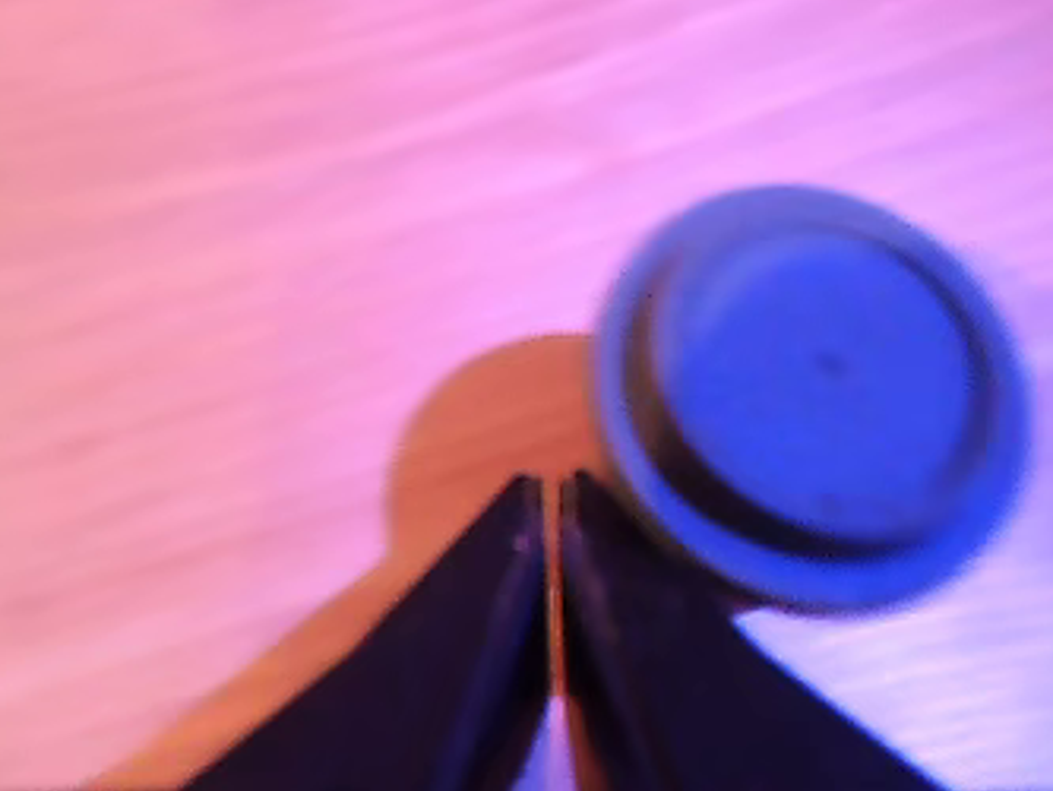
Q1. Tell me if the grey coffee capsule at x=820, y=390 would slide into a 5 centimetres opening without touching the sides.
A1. yes

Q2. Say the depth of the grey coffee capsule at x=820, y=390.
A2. 11.6 centimetres.

